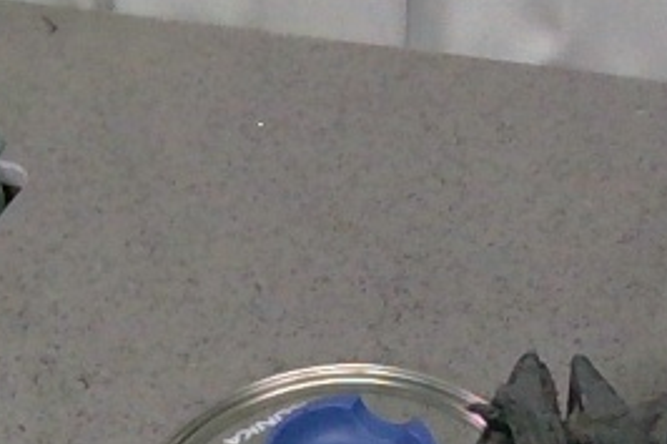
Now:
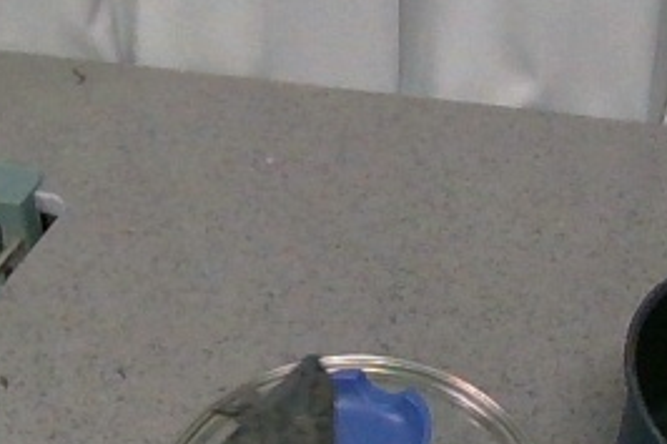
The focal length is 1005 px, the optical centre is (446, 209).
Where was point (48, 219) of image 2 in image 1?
[11, 191]
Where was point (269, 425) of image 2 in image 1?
on the gripper
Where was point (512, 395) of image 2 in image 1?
hidden
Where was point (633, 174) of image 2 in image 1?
out of view
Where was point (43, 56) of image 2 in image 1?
[13, 2]
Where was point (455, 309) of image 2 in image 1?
[467, 305]
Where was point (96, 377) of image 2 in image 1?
[55, 386]
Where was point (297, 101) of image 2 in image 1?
[292, 56]
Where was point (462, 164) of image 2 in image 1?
[476, 130]
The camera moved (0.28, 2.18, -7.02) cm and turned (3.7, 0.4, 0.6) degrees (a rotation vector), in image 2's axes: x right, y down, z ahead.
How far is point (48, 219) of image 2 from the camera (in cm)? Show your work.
In image 1: (11, 191)
Lens distortion: small
With the camera's turn undone = (11, 191) rotated by (-3.7, -0.4, -0.6) degrees = (2, 261)
Shift in x = 2 - 48 = -46 px
Pixels from centre = 2 - 446 = -444 px
Depth = (focal length · move right - pixels from centre · move ahead) / shift = (1005 · 0.28 - (-444) · (-7.02)) / (-46) = (281.4 - 3116.88) / (-46) = -2835.48 / (-46) = 61.6 cm
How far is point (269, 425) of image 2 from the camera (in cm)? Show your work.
In image 1: it moves with the camera, so can't triangulate
Estimated depth ≈ 8.4 cm
